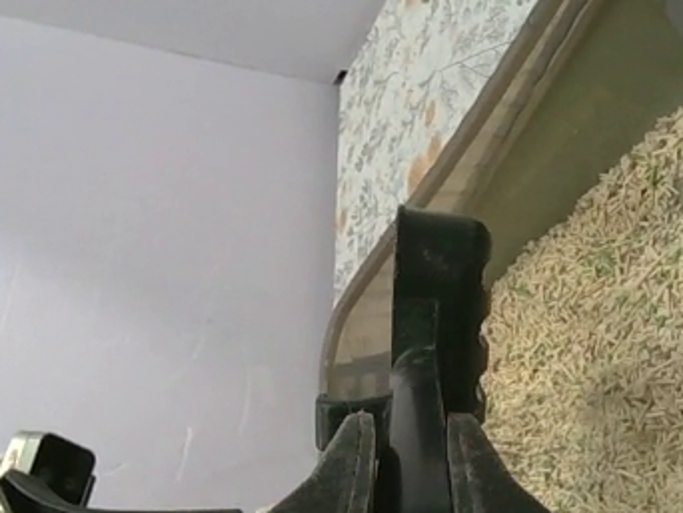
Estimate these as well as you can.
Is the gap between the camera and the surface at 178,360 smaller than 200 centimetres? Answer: yes
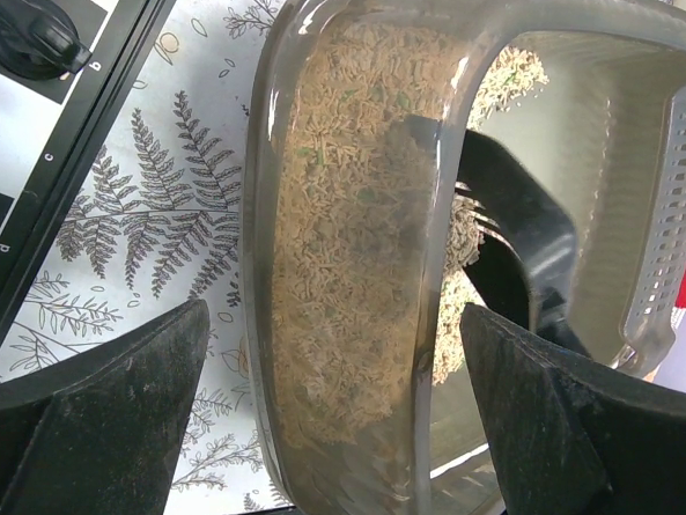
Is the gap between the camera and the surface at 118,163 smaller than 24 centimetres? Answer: yes
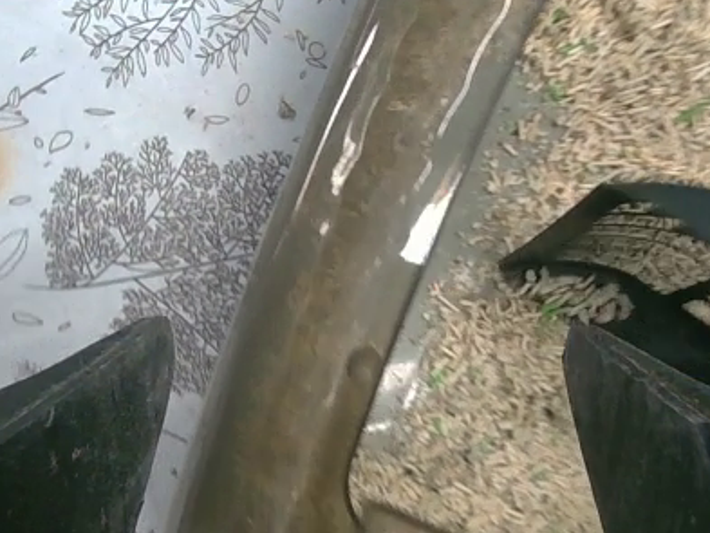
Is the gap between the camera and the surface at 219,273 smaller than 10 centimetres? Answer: no
